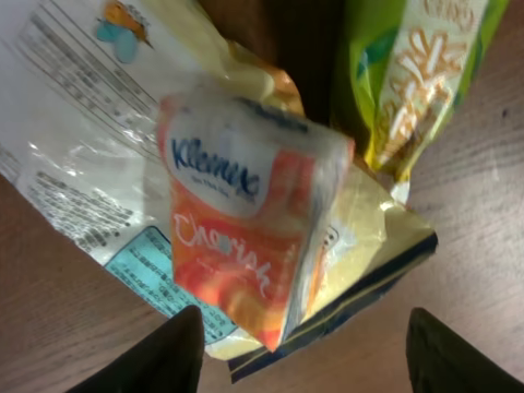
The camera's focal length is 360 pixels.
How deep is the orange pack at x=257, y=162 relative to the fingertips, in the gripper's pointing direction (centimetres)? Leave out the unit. 1.4
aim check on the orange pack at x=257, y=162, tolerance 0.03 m no
